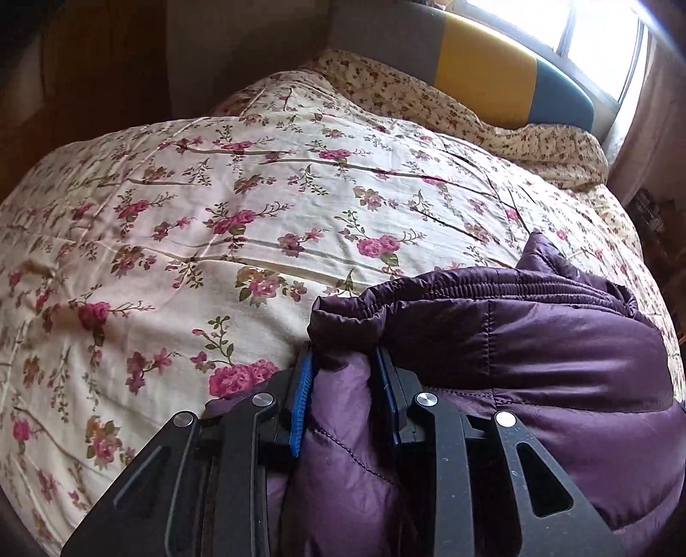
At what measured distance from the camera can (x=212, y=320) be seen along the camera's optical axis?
0.119 m

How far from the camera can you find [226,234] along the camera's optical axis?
159mm

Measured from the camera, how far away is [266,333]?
0.120 meters

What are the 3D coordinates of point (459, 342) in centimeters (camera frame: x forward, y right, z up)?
(10.3, 5.0, -2.4)

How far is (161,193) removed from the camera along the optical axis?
175mm

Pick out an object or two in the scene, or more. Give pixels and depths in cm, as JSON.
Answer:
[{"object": "purple puffer jacket", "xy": [557, 351], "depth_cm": 9.2}]

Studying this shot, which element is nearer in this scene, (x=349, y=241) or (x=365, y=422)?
(x=365, y=422)

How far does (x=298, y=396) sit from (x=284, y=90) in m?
0.571

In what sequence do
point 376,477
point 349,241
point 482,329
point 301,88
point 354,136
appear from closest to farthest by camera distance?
point 376,477 < point 482,329 < point 349,241 < point 354,136 < point 301,88

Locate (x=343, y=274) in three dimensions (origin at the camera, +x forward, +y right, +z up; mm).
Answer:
(151, 1, 7)

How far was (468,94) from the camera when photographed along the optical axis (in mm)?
629

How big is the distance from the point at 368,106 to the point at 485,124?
377 millimetres

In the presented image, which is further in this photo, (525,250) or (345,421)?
(525,250)

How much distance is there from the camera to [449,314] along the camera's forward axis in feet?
0.348

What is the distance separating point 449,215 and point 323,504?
225mm

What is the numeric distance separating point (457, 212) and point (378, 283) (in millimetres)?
127

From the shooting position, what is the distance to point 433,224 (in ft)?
0.659

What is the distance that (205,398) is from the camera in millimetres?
97
